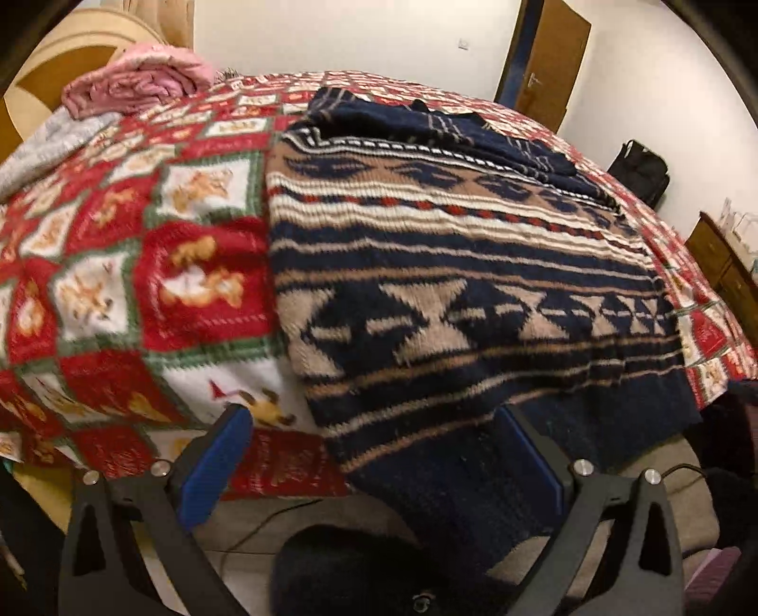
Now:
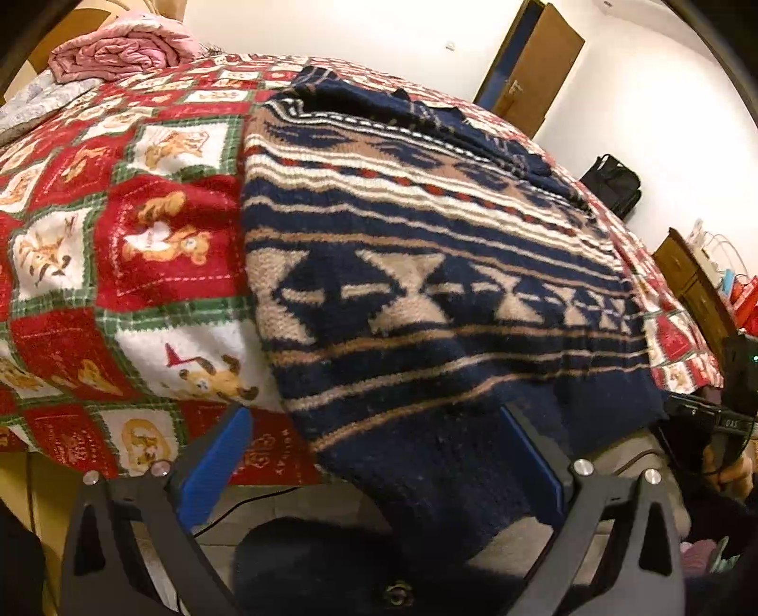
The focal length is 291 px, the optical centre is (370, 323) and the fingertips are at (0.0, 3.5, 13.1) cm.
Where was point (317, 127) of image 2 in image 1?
[336, 156]
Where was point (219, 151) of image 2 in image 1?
[243, 190]
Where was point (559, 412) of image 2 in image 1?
[586, 424]
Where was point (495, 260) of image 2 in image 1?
[519, 278]
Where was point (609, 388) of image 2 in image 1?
[641, 394]
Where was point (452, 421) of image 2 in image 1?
[475, 441]
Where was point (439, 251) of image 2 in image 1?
[462, 276]
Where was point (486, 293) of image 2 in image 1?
[509, 314]
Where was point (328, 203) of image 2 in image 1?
[350, 239]
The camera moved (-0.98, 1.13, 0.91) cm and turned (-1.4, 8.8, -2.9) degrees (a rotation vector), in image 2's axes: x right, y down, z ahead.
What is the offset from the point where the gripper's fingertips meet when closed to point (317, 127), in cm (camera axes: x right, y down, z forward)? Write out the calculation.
In image 1: (336, 156)
Lens distortion: too large to triangulate
Depth: about 18.3 cm
Right of the camera: about -4.0 cm
Down from the camera: about -15.1 cm
From the fingertips = (right, down, depth) - fingertips = (-4.0, -15.1, 18.3) - (0.0, 3.5, 13.1) = (-4.0, -18.6, 5.2) cm
Is that point where the fingertips would close? no
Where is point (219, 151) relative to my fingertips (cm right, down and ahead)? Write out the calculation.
In image 1: (243, 190)
Lens distortion: too large to triangulate
Depth: about 14.9 cm
Right of the camera: about -10.1 cm
Down from the camera: about -11.5 cm
From the fingertips = (right, down, depth) - fingertips = (-10.1, -11.5, 14.9) - (0.0, 3.5, 13.1) = (-10.1, -15.0, 1.8) cm
Is that point where the fingertips would close? no
